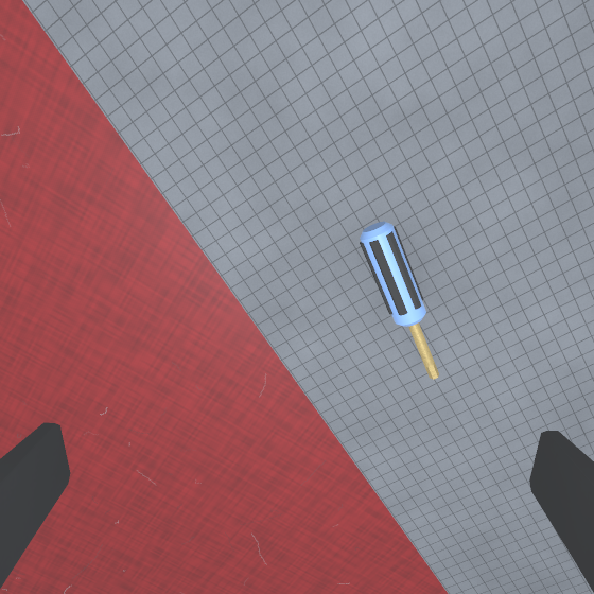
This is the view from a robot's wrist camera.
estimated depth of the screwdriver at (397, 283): 247 mm
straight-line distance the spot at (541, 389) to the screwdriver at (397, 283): 133 mm
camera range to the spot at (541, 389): 290 mm
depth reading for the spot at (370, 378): 291 mm
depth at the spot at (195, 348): 288 mm
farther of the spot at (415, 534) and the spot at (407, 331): The spot at (415, 534)
